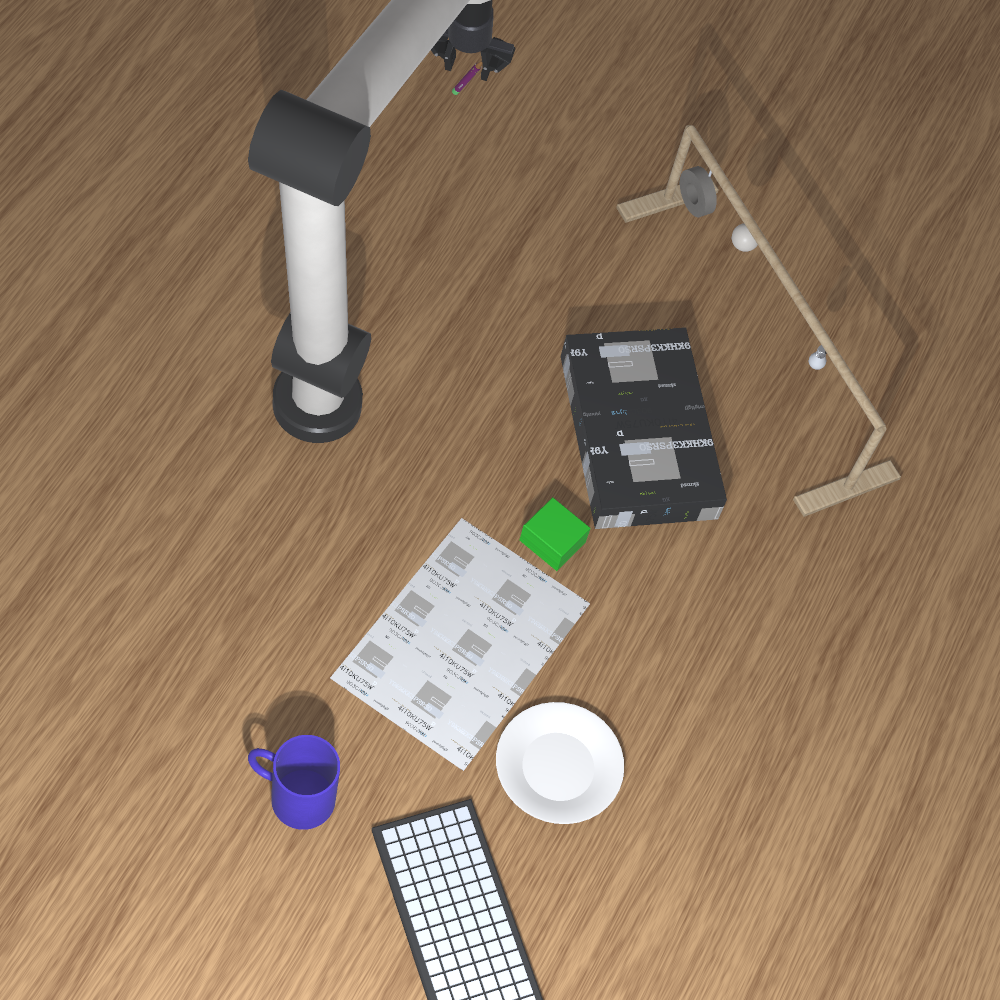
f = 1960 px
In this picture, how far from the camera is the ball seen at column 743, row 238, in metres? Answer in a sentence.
From the viewpoint of this photo, the ball seen at column 743, row 238 is 2.75m away.
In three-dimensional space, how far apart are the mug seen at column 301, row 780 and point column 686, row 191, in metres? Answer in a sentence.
In the real scene, the mug seen at column 301, row 780 and point column 686, row 191 are separated by 1.03m, point to point.
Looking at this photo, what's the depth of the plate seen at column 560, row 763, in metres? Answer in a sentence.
The depth of the plate seen at column 560, row 763 is 2.49m.
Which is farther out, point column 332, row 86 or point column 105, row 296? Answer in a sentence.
In terms of distance to the camera, between point column 332, row 86 and point column 105, row 296 the larger belongs to point column 105, row 296.
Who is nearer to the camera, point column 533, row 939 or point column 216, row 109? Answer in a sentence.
Of point column 533, row 939 and point column 216, row 109, nearest the camera position is point column 533, row 939.
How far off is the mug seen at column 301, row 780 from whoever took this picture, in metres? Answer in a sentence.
Seen from the camera, the mug seen at column 301, row 780 lies at a depth of 2.44m.
